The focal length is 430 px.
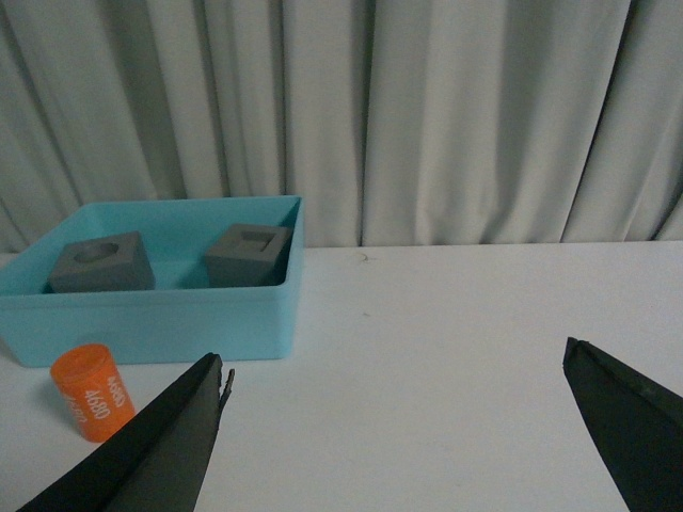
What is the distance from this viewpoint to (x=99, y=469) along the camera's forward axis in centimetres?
6.5

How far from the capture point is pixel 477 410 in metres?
0.413

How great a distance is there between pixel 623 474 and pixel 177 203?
61.9 cm

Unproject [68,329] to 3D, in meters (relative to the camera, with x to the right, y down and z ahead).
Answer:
(-0.283, 0.070, 0.436)

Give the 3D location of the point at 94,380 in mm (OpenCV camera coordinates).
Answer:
(-208, 100, 354)

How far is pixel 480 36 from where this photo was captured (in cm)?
53.8

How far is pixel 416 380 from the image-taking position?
44.9cm

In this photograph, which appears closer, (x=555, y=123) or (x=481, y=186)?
(x=555, y=123)

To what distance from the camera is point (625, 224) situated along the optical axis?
67.4 cm

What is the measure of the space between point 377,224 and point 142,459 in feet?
2.030

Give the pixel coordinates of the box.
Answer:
(160,320)

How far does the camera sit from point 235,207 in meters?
0.617

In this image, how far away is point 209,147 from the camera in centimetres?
59.8

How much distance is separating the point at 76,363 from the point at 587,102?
26.10 inches

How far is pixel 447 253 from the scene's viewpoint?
26.57 inches

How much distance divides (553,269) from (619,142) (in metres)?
0.198

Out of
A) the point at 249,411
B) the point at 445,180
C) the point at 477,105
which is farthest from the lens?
the point at 445,180

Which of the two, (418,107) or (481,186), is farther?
(481,186)
